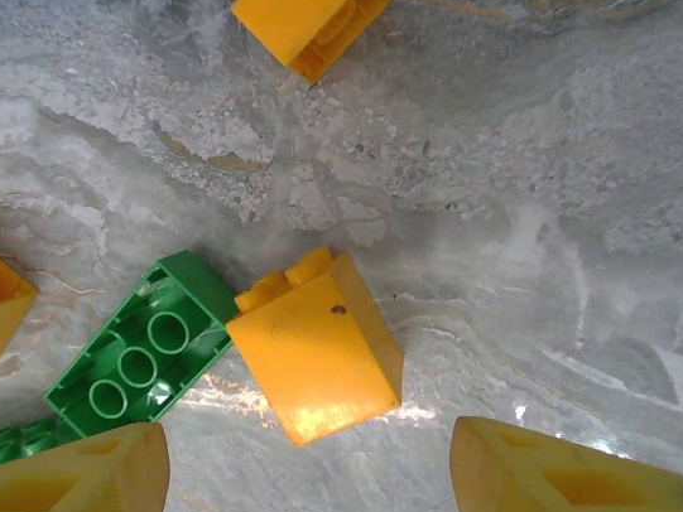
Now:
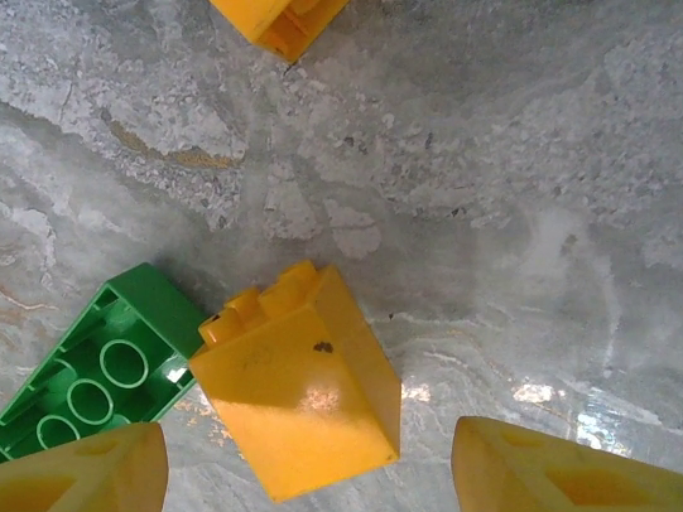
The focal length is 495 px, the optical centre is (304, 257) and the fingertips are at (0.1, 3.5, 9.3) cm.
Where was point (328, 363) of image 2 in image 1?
[342, 323]
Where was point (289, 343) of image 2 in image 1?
[310, 307]
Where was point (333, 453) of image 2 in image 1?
[347, 402]
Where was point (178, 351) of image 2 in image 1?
[216, 318]
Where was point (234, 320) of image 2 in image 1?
[264, 291]
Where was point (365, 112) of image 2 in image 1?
[373, 124]
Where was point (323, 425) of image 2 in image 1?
[338, 377]
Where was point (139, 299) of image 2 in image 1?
[184, 276]
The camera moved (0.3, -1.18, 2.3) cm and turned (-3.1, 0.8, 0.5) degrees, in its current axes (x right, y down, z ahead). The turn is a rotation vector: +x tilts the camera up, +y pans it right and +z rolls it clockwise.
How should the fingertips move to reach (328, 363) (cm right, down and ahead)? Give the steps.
In image 1: (342, 323)
Lens distortion: small
Corrected for the turn = (342, 323) rotated by (3.1, -0.8, -0.5) degrees = (335, 296)
Parallax in y = 296 - 363 = -67 px
Pixels from centre = 296 - 257 = 39 px
Depth = (focal length · move down - pixels from centre · move ahead) / parallax = (495 · (-1.18) - 39 · 2.3) / (-67) = (-584.1 - 89.7) / (-67) = -673.8 / (-67) = 10.1 cm
Right of the camera = (x - centre x) · depth / focal length = (328 - 304) · 10.1 / 495 = 0.5 cm
Down from the camera = (y - centre y) · depth / focal length = (363 - 257) · 10.1 / 495 = 2.2 cm
Offset = (right, down, depth) - fingertips = (0.5, 2.2, 10.1) - (0.1, 3.5, 9.3) = (0.4, -1.3, 0.8) cm
Is that point where the fingertips would close? maybe
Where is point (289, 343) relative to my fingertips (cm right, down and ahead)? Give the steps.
In image 1: (310, 307)
Lens distortion: small
Corrected for the turn = (310, 307) rotated by (3.1, -0.8, -0.5) degrees = (303, 280)
Parallax in y = 280 - 343 = -63 px
Pixels from centre = 280 - 257 = 23 px
Depth = (focal length · move down - pixels from centre · move ahead) / parallax = (495 · (-1.18) - 23 · 2.3) / (-63) = (-584.1 - 52.9) / (-63) = -637 / (-63) = 10.1 cm
Right of the camera = (x - centre x) · depth / focal length = (289 - 304) · 10.1 / 495 = -0.3 cm
Down from the camera = (y - centre y) · depth / focal length = (343 - 257) · 10.1 / 495 = 1.8 cm
Offset = (right, down, depth) - fingertips = (-0.3, 1.8, 10.1) - (0.1, 3.5, 9.3) = (-0.4, -1.7, 0.8) cm
Is that point where the fingertips would close? maybe
